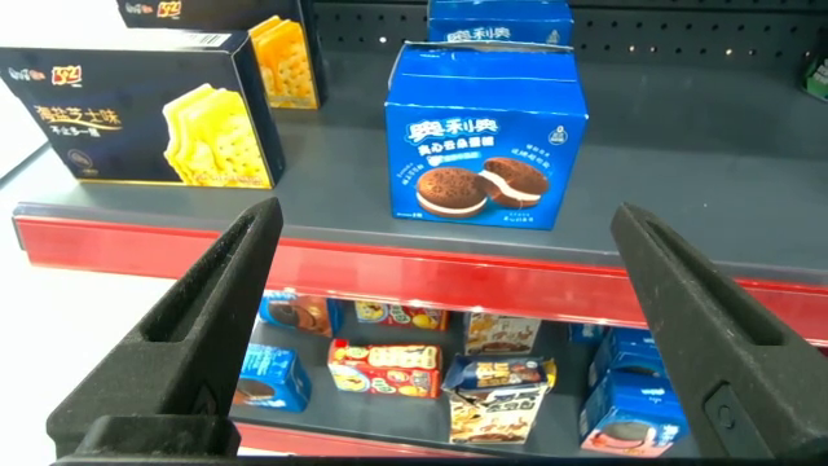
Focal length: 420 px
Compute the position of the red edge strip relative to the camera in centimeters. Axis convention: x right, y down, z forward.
(3.0, 2.7, 26.7)

